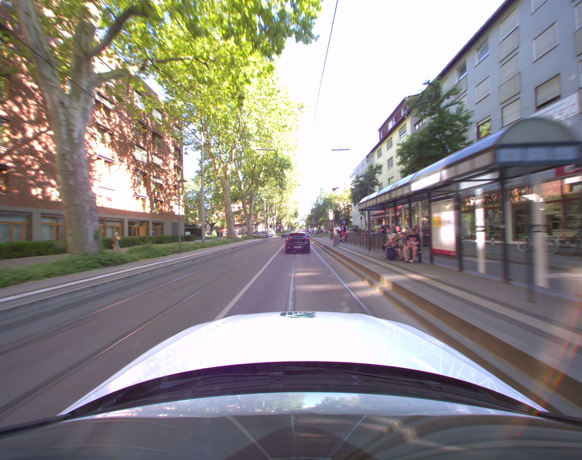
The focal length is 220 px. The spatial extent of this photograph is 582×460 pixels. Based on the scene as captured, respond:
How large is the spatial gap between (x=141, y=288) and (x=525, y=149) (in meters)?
8.98

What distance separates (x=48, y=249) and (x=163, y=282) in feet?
49.8

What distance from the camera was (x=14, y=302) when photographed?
3.97m

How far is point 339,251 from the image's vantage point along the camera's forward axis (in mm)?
12038

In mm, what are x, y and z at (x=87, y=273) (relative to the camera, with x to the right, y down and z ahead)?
(-6741, 1444, 7086)

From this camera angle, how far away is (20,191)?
1505 cm

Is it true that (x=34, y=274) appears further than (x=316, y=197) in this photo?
No

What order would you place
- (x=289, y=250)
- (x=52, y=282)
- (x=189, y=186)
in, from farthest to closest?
1. (x=189, y=186)
2. (x=289, y=250)
3. (x=52, y=282)

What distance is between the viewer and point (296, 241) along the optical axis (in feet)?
45.8

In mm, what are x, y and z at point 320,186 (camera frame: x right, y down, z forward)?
(7098, -11819, 62029)

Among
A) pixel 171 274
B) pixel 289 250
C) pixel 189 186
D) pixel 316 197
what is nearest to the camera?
pixel 171 274

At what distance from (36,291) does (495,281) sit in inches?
402

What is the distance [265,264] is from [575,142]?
30.4 ft

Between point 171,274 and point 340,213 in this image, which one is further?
point 340,213

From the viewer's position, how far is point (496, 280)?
16.4ft

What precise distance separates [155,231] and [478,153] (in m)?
34.2

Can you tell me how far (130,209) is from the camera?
2499cm

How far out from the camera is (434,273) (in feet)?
18.7

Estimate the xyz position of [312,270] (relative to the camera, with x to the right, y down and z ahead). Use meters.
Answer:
(0.66, 1.57, 8.23)

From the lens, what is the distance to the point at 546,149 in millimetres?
3567

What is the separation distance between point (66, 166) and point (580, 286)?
13467mm

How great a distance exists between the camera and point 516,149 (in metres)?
3.56

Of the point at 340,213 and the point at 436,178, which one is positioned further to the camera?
the point at 340,213
